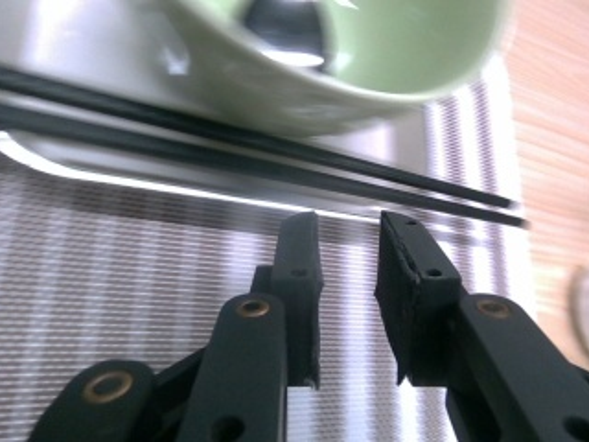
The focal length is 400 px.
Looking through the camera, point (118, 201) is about 127 mm away.
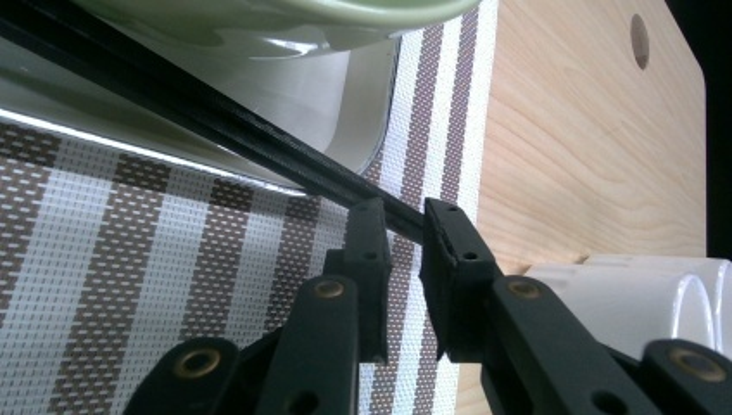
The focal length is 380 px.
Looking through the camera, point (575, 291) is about 163 mm away.
